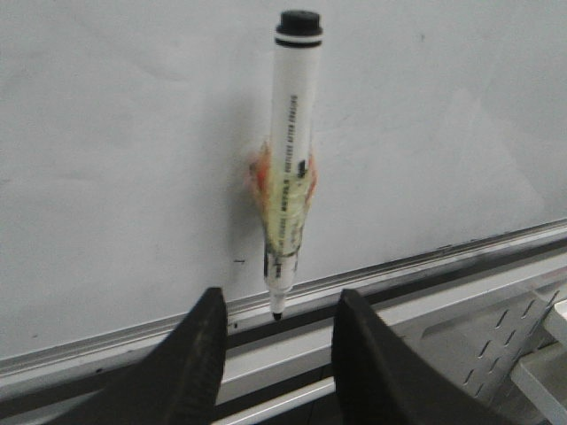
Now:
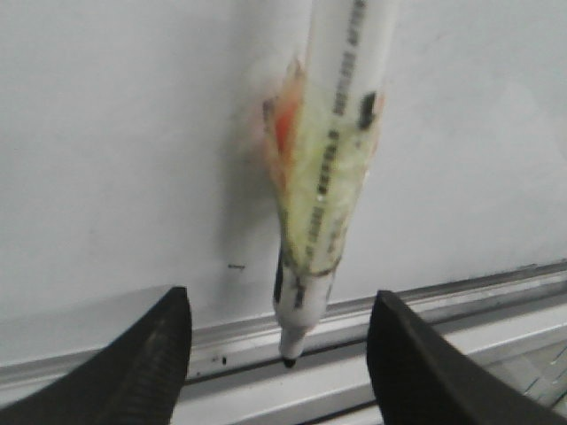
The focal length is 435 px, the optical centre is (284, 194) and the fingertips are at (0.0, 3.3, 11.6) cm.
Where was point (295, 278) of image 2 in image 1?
[274, 259]
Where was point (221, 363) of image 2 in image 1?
[233, 327]
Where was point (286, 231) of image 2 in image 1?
[267, 233]
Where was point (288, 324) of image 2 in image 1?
[273, 289]
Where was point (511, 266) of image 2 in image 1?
[431, 247]
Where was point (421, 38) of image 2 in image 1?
[334, 120]
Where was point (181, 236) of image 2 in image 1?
[206, 244]
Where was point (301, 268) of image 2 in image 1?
[277, 253]
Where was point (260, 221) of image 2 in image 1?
[252, 230]
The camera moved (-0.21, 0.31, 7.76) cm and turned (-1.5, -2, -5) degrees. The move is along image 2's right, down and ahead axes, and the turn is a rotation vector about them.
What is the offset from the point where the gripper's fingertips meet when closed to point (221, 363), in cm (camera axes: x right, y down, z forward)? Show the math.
Same point in image 1: (233, 327)
Lens distortion: small
With the camera's turn undone = (233, 327) rotated by (1.5, 2, 5) degrees = (238, 310)
Shift in y = 310 - 363 = -53 px
Pixels from centre = 310 - 194 = 116 px
Depth = (focal length × move down - pixels from centre × move ahead) / shift = (435 × 0.31 - 116 × 7.76) / (-53) = (134.85 - 900.16) / (-53) = -765.31 / (-53) = 14.4 cm
Right of the camera = (x - centre x) × depth / focal length = (221 - 284) × 14.4 / 435 = -2.1 cm
Down from the camera = (y - centre y) × depth / focal length = (363 - 194) × 14.4 / 435 = 5.6 cm
Offset = (right, down, depth) - fingertips = (-2.1, 5.6, 14.4) - (0.0, 3.3, 11.6) = (-2.1, 2.3, 2.8) cm
Between the fingers? no
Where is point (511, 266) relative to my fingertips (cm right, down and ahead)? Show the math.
Same point in image 1: (431, 247)
Lens distortion: small
With the camera's turn undone = (431, 247) rotated by (1.5, 2, 5) degrees = (443, 249)
Shift in x = 443 - 511 = -68 px
Pixels from centre = 443 - 284 = 159 px
Depth = (focal length × move right - pixels from centre × move ahead) / shift = (435 × (-0.21) - 159 × 7.76) / (-68) = (-91.35 - 1233.84) / (-68) = -1325.19 / (-68) = 19.5 cm
Right of the camera ≈ 10.1 cm
Down from the camera ≈ 3.1 cm
Offset = (right, down, depth) - fingertips = (10.1, 3.1, 19.5) - (0.0, 3.3, 11.6) = (10.1, -0.2, 7.9) cm
Between the fingers? no
